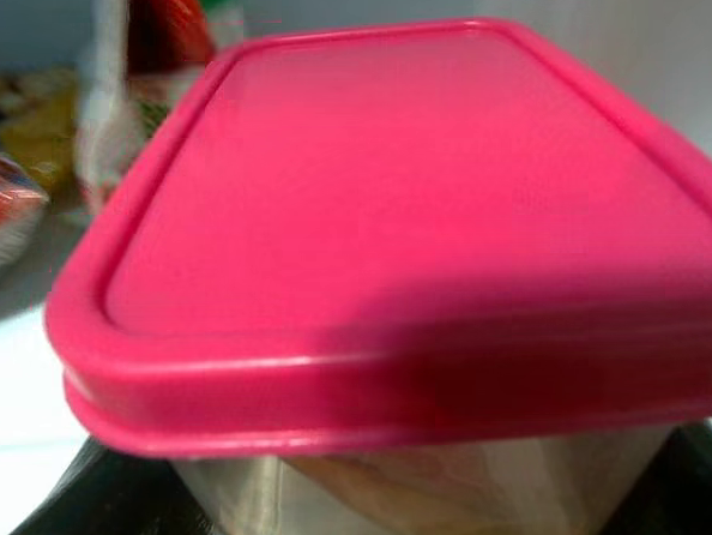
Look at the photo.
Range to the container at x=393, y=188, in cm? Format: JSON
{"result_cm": 5.7}
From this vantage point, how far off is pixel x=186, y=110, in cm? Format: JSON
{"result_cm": 7.1}
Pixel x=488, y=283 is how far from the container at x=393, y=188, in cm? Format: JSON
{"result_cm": 1.5}
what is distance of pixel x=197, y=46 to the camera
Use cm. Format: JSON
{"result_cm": 13.8}
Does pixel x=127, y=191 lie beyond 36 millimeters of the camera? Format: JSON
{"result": true}
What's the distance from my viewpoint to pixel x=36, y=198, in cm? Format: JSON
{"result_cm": 14.8}
